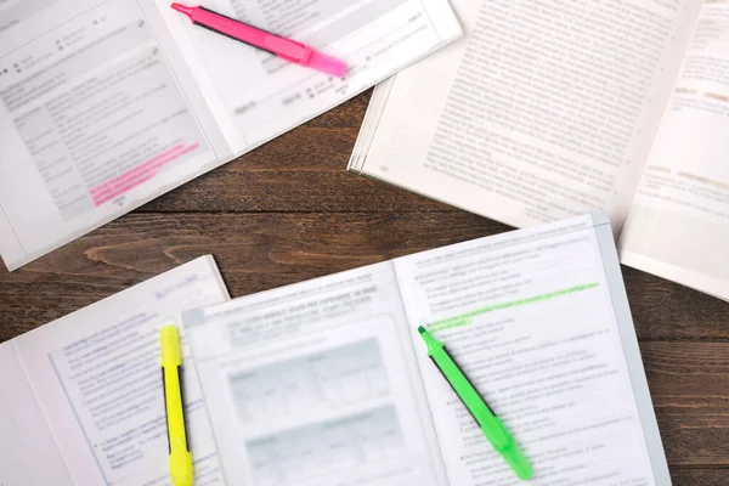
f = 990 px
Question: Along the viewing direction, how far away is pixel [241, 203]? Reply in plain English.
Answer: The camera depth at pixel [241, 203] is 73.8 centimeters.

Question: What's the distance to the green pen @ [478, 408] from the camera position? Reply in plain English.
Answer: The depth of the green pen @ [478, 408] is 70.4 centimeters.

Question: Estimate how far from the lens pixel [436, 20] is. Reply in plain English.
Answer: Judging by eye, pixel [436, 20] is 72.6 centimeters from the camera.

